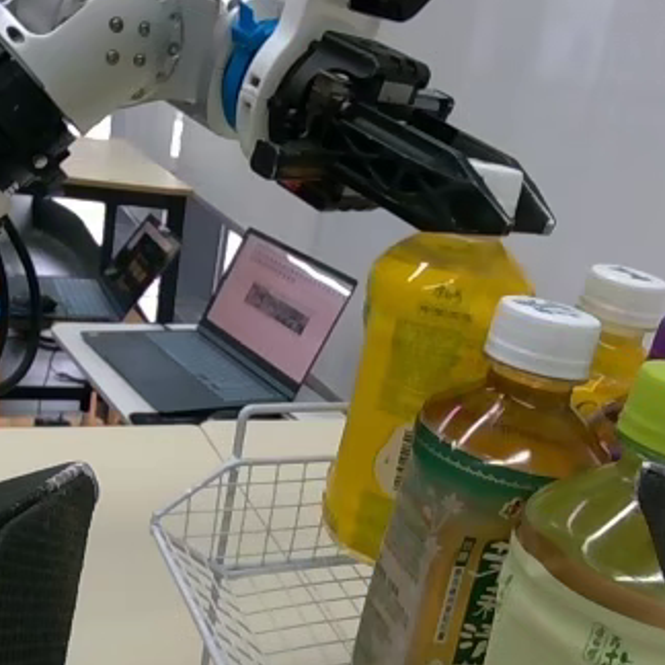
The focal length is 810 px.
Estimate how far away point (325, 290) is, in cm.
125.9
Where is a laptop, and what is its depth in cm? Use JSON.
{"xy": [253, 349], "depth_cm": 132.7}
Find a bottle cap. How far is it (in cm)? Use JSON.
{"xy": [540, 337], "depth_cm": 21.1}
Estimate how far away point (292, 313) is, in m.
1.294
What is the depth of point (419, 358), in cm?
26.8
